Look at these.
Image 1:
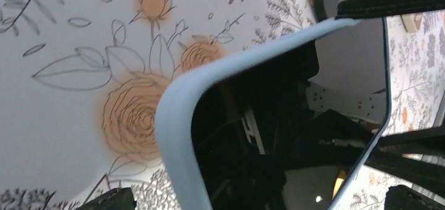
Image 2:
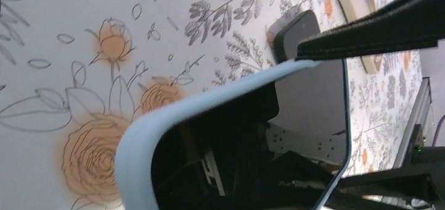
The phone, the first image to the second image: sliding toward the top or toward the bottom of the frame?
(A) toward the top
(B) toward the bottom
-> (B) toward the bottom
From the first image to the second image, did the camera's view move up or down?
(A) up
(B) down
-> (A) up
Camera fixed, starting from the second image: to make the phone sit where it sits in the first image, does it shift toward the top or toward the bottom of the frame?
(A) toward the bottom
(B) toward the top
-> (B) toward the top
